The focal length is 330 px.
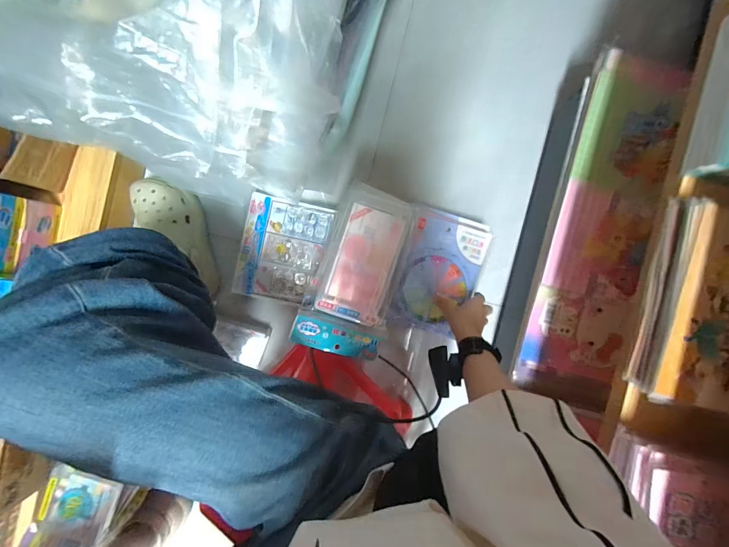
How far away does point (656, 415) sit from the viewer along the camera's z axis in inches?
14.32

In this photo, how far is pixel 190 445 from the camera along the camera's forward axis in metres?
0.277

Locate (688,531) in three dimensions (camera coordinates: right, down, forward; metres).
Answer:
(0.320, 0.255, 0.326)

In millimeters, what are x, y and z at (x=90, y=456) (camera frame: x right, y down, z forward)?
(-211, 141, 255)

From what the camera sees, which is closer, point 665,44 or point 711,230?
point 711,230

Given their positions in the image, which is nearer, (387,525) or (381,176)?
(387,525)

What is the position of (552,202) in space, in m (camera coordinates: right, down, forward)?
(0.354, -0.134, 0.622)

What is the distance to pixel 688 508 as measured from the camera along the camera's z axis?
1.075ft

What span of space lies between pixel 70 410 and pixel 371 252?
0.349 m

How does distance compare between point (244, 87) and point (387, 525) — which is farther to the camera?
point (244, 87)

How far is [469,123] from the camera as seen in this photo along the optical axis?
734 mm

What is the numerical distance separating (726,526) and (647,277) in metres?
0.258

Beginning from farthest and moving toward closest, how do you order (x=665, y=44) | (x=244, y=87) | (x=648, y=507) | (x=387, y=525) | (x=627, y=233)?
(x=665, y=44) → (x=627, y=233) → (x=648, y=507) → (x=244, y=87) → (x=387, y=525)

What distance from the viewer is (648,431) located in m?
0.369

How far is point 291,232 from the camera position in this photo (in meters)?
0.683

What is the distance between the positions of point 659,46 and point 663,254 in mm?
807

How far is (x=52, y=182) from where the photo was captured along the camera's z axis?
22.98 inches

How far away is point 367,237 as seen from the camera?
0.470m

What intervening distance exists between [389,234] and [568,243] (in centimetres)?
35.0

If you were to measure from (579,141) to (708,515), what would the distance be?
0.540m

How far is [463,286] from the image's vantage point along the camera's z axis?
625mm

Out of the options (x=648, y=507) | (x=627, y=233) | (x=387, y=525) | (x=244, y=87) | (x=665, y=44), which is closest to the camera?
(x=387, y=525)

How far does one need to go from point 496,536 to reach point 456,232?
508 millimetres
